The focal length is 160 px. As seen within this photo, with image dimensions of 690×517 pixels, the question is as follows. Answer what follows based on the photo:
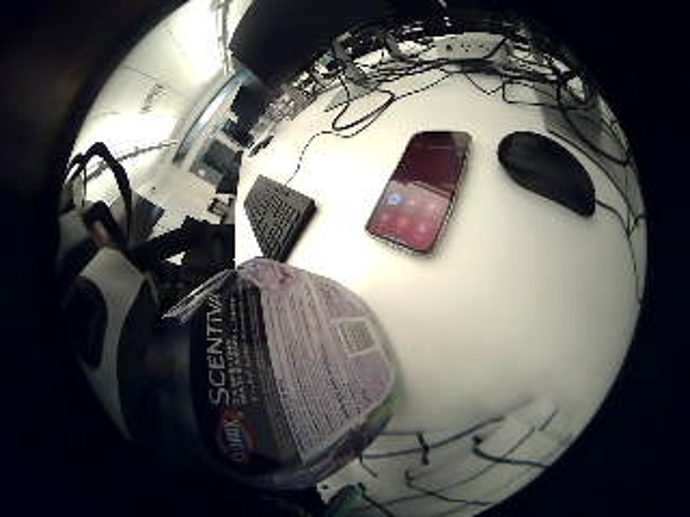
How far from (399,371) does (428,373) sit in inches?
0.71

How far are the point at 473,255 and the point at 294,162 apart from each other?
11.67 inches

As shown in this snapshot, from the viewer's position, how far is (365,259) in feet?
0.417

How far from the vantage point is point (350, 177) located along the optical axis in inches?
6.60

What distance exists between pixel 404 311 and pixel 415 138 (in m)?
0.145

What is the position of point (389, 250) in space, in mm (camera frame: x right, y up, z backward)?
(29, -1, -118)

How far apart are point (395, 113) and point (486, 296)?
0.732ft

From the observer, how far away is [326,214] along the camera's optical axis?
0.169 meters

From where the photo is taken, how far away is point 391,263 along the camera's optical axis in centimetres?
11.4

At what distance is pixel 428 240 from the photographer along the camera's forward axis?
0.095 m

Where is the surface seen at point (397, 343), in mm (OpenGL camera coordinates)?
(31, -61, -93)

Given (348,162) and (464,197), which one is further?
(348,162)

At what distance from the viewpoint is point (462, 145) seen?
95 mm

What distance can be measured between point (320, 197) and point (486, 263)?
0.567ft

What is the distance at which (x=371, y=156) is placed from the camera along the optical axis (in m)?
0.161

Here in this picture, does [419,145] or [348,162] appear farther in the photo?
[348,162]

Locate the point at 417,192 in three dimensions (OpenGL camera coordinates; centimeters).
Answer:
(4.8, 4.0, -10.7)

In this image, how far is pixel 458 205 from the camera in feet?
0.319

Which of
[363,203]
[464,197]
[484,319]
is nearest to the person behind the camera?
[484,319]

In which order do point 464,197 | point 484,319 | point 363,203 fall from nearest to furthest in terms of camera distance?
point 484,319 → point 464,197 → point 363,203

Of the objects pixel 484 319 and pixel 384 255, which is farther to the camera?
pixel 384 255

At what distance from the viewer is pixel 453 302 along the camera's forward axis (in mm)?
83

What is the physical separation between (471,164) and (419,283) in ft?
0.328
